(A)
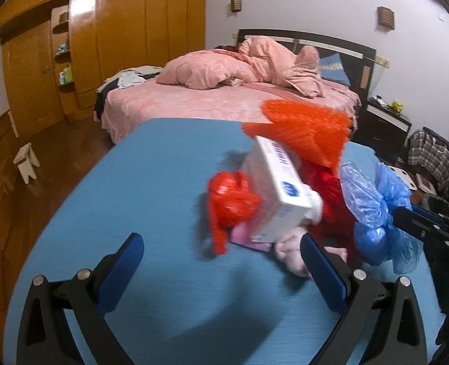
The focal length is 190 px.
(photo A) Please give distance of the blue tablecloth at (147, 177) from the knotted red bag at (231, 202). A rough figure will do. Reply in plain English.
They're about 17 centimeters apart.
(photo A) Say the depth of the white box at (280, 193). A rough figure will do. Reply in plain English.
Roughly 15 centimeters.
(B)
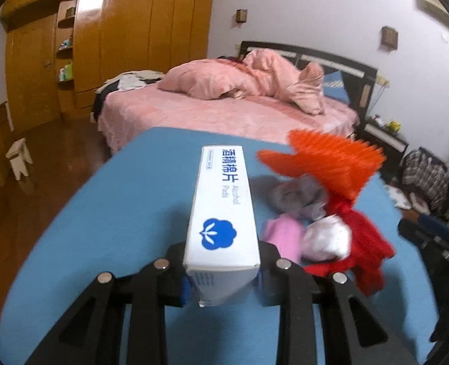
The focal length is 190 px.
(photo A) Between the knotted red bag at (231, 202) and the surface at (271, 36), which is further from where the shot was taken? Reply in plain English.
Looks like the surface at (271, 36).
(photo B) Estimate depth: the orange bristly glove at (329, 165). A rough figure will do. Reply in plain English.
Depth: 17 centimeters.
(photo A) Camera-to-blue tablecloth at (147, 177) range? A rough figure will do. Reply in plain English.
The blue tablecloth at (147, 177) sits about 28 centimeters away.
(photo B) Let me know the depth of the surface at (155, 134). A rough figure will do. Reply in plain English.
The camera is 42 centimeters from the surface at (155, 134).
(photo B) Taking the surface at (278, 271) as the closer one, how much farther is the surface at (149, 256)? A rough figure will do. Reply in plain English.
10 centimeters more distance.
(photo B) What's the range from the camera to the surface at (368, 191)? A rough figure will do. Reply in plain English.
Roughly 31 centimeters.
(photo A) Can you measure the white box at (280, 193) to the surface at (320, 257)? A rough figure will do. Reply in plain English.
I get 7 centimeters.
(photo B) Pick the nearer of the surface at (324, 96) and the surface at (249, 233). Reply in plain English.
The surface at (249, 233).
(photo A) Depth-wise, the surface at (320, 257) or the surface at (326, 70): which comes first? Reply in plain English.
I'd say the surface at (320, 257).
